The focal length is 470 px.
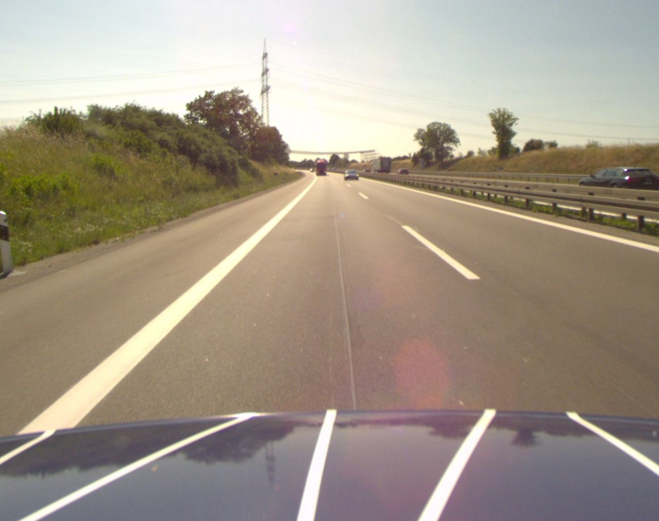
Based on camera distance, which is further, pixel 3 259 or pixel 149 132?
pixel 149 132

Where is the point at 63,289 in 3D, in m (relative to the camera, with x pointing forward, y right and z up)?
(7.31, -4.02, -0.40)

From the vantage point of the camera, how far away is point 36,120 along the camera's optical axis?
23.7m

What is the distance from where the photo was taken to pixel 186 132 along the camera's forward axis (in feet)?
108

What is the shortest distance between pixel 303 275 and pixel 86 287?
3317mm

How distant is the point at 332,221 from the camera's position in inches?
586

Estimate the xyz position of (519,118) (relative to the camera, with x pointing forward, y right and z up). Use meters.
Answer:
(66.89, 28.23, 20.97)

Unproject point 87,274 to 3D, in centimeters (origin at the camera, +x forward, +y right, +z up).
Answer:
(833, -420, -21)

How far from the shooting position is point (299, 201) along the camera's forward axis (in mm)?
24026

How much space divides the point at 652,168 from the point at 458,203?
22902 millimetres

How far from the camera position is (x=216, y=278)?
767 centimetres

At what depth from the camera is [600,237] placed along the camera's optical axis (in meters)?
10.2

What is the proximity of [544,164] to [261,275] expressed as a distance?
2050 inches

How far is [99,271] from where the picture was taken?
27.9 ft

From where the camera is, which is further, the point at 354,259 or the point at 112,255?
the point at 112,255

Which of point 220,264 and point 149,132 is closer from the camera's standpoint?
point 220,264

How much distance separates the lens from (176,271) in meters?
8.24

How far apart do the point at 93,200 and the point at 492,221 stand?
1363 centimetres

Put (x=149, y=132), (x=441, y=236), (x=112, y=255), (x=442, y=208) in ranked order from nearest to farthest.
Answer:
(x=112, y=255), (x=441, y=236), (x=442, y=208), (x=149, y=132)

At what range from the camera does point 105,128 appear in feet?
84.2

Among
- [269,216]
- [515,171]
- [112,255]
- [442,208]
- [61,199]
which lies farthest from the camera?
[515,171]

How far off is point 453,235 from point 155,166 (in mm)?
18733

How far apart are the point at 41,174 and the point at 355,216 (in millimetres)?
10845
